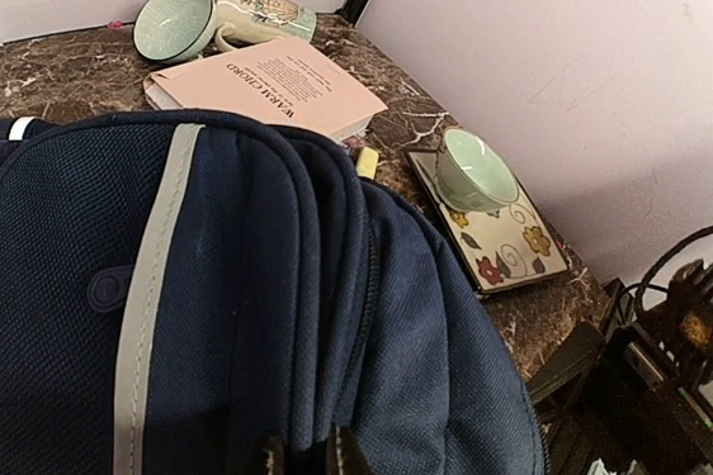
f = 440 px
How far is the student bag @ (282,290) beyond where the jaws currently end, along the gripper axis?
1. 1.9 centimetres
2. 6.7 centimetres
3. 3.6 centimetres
1.
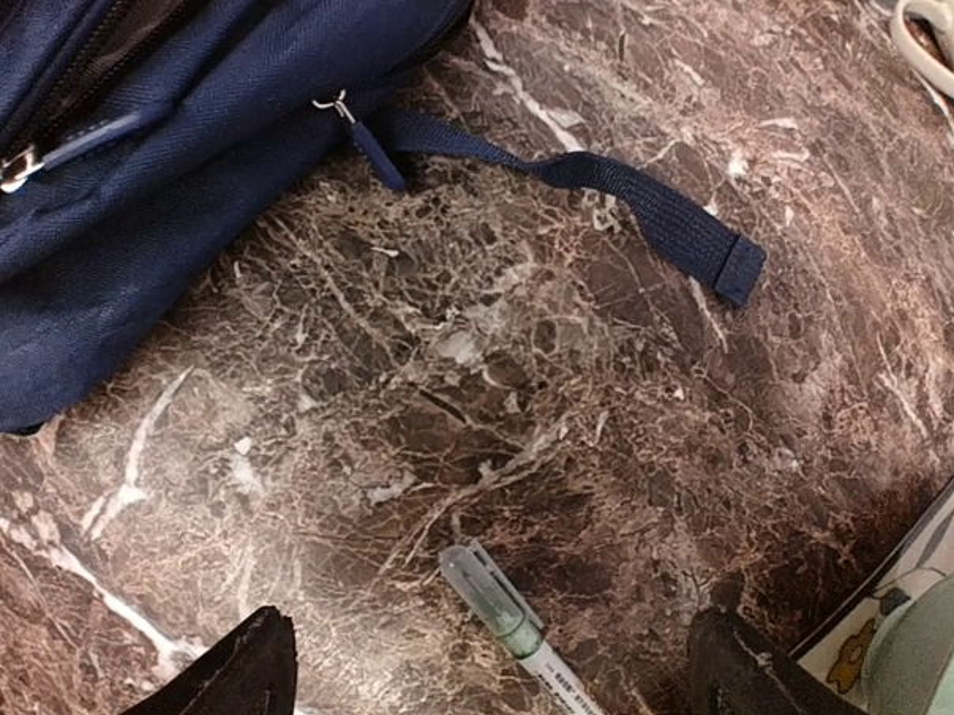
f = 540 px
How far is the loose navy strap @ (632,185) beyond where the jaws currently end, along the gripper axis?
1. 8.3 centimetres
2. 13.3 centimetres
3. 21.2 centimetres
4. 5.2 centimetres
2.
